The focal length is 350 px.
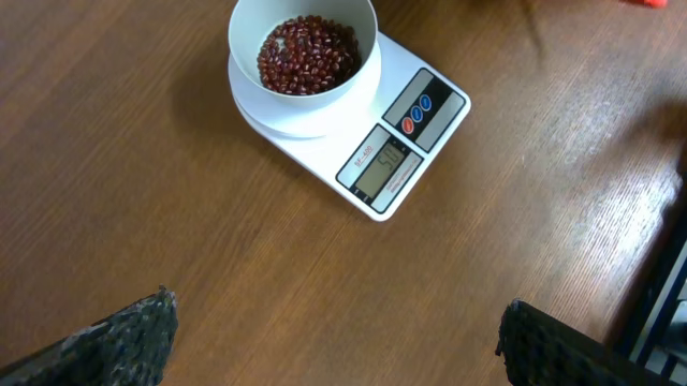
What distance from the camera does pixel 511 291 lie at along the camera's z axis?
12.48 inches

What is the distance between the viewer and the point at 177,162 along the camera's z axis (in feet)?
1.15

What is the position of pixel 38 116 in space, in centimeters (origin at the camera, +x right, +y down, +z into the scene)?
(-32.4, -8.2, 36.5)

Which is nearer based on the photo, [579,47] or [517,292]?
[517,292]

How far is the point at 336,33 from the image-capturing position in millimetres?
319

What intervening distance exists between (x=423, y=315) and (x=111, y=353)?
0.28 meters

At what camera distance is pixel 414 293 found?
31.9cm

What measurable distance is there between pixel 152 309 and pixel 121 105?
35.9cm

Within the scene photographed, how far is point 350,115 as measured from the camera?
12.68 inches

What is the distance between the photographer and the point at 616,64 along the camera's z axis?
1.177 feet

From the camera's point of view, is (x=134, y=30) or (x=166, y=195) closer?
(x=166, y=195)

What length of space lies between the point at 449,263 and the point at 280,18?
0.908 feet

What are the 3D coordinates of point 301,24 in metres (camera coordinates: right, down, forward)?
(-0.040, -0.159, 0.325)

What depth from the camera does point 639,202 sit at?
0.33 metres

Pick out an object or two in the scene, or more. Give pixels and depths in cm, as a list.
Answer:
- scale [413, 129]: 33.1 cm
- bowl [303, 54]: 31.1 cm

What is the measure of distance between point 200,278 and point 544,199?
1.102ft

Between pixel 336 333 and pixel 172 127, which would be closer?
pixel 336 333

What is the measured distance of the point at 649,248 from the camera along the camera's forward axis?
0.32 m
